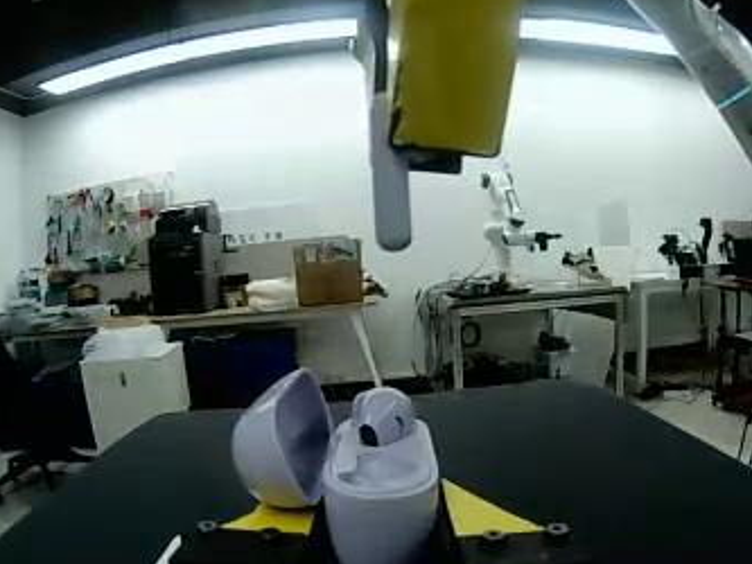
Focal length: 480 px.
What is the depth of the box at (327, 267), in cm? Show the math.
True size ≈ 34.8 cm
Endpoints: (326, 237), (330, 303)
Size in pixels = √((330 − 326)² + (303 − 237)²) = 66 px
Depth = focal length × true size ÷ size in pixels = 480 × 34.8 ÷ 66 = 253.1 cm
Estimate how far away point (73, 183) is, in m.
2.988
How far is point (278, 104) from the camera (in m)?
3.027
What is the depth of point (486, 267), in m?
3.088
